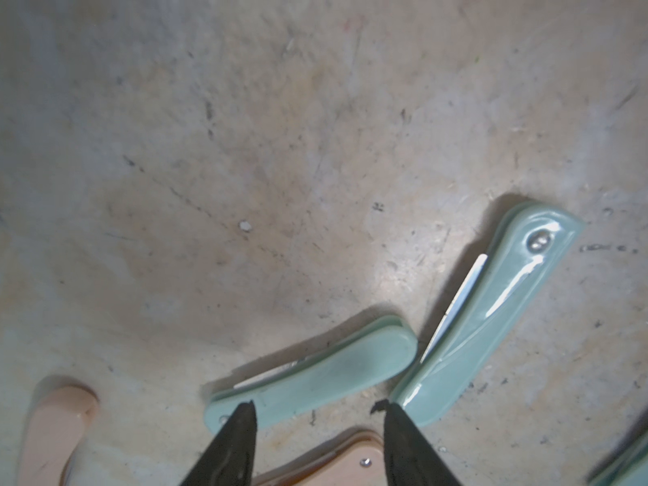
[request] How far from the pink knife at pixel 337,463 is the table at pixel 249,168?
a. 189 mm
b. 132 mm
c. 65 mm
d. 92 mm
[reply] b.
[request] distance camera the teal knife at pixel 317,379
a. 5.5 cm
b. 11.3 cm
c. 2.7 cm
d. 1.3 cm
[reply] b.
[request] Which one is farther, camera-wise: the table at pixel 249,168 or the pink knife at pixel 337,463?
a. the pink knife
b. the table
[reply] a.
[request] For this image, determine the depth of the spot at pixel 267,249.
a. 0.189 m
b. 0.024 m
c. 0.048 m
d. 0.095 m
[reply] d.
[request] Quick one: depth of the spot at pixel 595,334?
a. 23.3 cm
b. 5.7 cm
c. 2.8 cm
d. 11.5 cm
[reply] d.
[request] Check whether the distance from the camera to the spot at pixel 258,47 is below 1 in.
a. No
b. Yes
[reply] a.
